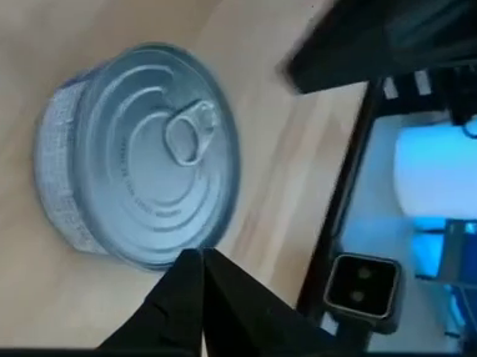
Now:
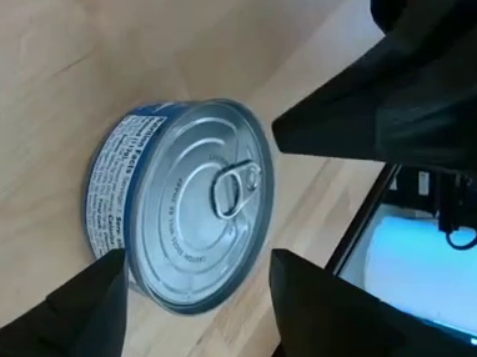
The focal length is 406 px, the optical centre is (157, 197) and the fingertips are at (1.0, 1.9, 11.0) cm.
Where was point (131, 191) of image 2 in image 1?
[73, 165]
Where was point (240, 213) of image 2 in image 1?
[205, 155]
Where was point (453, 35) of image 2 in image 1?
out of view
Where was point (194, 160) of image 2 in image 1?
[134, 116]
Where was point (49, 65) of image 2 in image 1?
out of view
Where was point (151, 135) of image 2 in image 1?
[77, 103]
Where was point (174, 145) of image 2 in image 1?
[106, 106]
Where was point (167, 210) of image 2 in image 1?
[120, 173]
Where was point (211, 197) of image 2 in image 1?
[166, 148]
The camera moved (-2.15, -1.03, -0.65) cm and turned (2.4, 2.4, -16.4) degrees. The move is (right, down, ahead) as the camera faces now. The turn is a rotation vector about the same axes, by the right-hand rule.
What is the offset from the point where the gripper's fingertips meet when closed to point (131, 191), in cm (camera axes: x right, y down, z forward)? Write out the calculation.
In image 1: (73, 165)
Lens distortion: small
With the camera's turn undone = (73, 165) rotated by (-2.4, -2.4, 16.4) degrees = (66, 157)
Parallax in x = 66 − 131 = -65 px
Pixels from centre = 66 − 157 = -91 px
Depth = (focal length × move right − pixels from centre × move ahead) / parallax = (406 × (-2.15) − (-91) × (-0.65)) / (-65) = (-872.9 − 59.15) / (-65) = -932.05 / (-65) = 14.3 cm
Right of the camera = (x − centre x) × depth / focal length = (131 − 157) × 14.3 / 406 = -0.9 cm
Down from the camera = (y − centre y) × depth / focal length = (191 − 197) × 14.3 / 406 = -0.2 cm
Offset = (right, down, depth) − fingertips = (-0.9, -0.2, 14.3) − (1.0, 1.9, 11.0) = (-1.9, -2.1, 3.3) cm
Is that point where the fingertips would close? no
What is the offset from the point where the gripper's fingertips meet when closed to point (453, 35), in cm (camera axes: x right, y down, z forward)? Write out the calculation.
In image 1: out of view, so can't triangulate
Estimated depth ≈ 15.2 cm
Right of the camera ≈ 11.3 cm
Down from the camera ≈ -6.2 cm
Offset = (right, down, depth) − fingertips = (11.3, -6.2, 15.2) − (1.0, 1.9, 11.0) = (10.3, -8.1, 4.2) cm
Is that point where the fingertips would close? no
